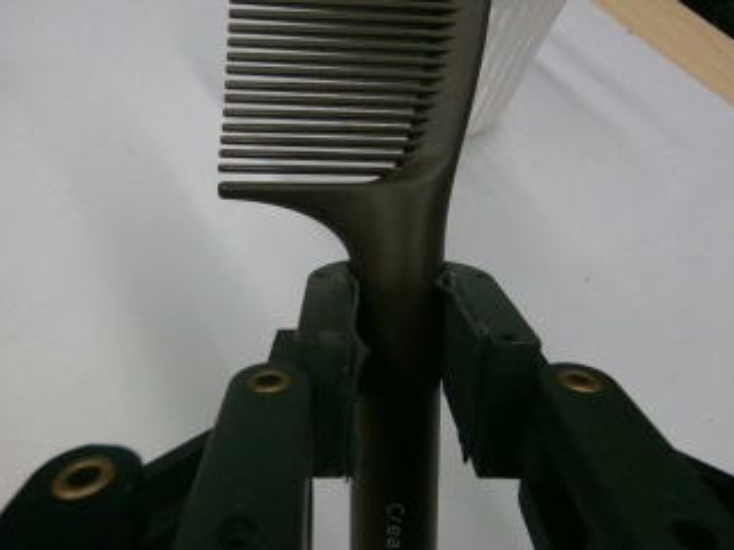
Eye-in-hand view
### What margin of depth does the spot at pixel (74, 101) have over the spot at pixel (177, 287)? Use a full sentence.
Compared with the spot at pixel (177, 287), the spot at pixel (74, 101) is farther from the lens by 3.9 cm.

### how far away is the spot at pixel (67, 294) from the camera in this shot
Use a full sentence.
By my estimate, the spot at pixel (67, 294) is 19.4 cm from the camera.

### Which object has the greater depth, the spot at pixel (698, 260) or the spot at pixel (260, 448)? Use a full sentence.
Seen from the camera, of the spot at pixel (698, 260) and the spot at pixel (260, 448) the further one is the spot at pixel (698, 260).

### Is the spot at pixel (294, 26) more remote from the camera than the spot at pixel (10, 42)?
no

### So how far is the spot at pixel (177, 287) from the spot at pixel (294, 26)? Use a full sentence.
The spot at pixel (177, 287) and the spot at pixel (294, 26) sit about 14.6 cm from each other.

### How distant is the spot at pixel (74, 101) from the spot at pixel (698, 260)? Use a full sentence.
Taking depth into account, the spot at pixel (698, 260) and the spot at pixel (74, 101) are 31.0 cm apart.

